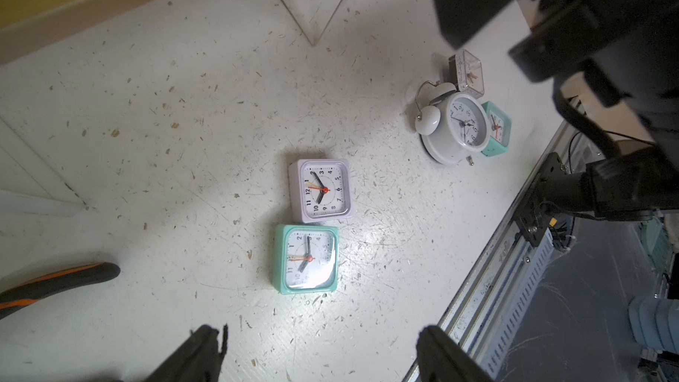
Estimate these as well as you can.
(1) In the gripper's own frame, what is the left/right and up/down move toward the mint-green square alarm clock at column 501, row 122?
Solution: 28.9 centimetres right and 0.9 centimetres up
(2) How far ahead along the tool axis is the mint-green square alarm clock at column 501, row 122 from the TCP?
Solution: 34.1 centimetres
(3) For the glossy mint-green square clock at column 305, row 271, what's the left/right correction for the gripper?
Solution: 1.4 centimetres left
(4) How far must the jaws travel forward to reach the level of the glossy mint-green square clock at column 305, row 271?
Solution: 11.7 centimetres
